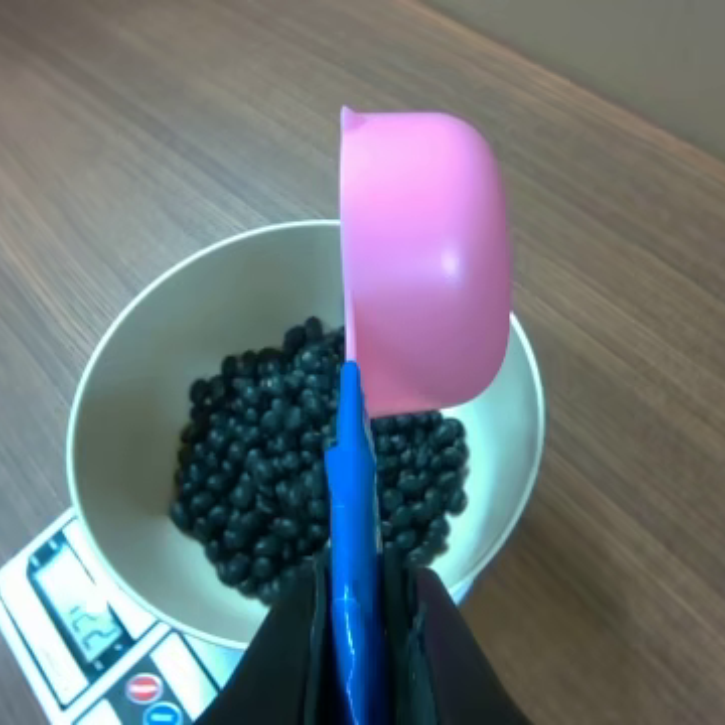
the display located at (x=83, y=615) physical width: 0.021 metres.
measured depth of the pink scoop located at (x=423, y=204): 0.127 metres.
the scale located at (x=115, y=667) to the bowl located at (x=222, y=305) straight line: 0.157 metres.
